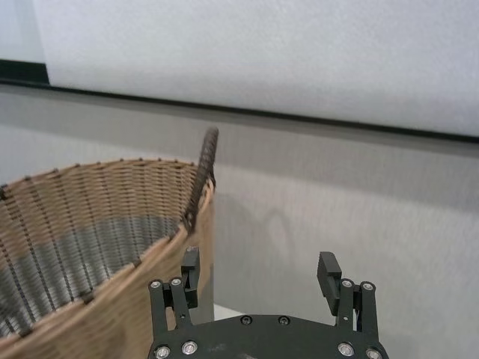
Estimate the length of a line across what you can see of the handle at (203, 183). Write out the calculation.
Actual size ≈ 11.3 cm
Opposite edges: (191, 231), (218, 130)
Apparent size = √((218 - 191)² + (231 - 130)²) = 105 px
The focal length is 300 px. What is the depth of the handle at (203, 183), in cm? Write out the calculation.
Distance from the camera = focal length · actual size / apparent size = 300 · 11.3 / 105 = 32.3 cm
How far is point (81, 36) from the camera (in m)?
0.602
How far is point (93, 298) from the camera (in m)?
0.216
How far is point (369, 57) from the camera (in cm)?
44.6
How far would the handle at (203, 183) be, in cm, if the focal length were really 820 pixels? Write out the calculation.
Distance from the camera = focal length · actual size / apparent size = 820 · 11.3 / 105 = 88.2 cm
